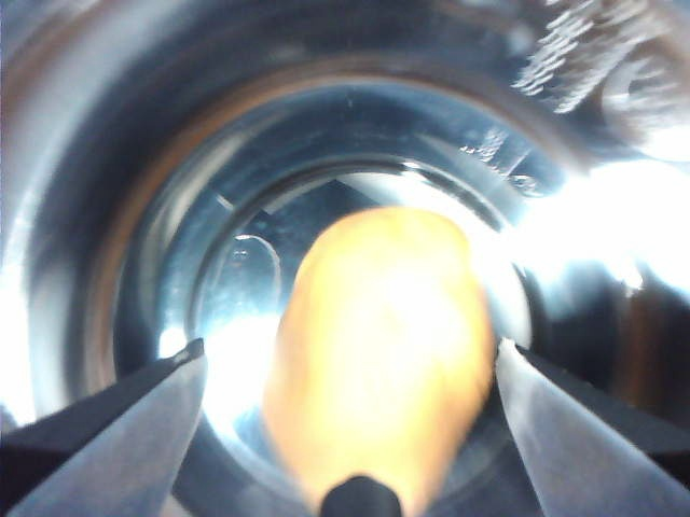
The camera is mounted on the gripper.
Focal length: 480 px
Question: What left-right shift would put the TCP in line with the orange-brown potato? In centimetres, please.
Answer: right by 0.6 centimetres

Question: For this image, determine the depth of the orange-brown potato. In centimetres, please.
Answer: 11.5 centimetres

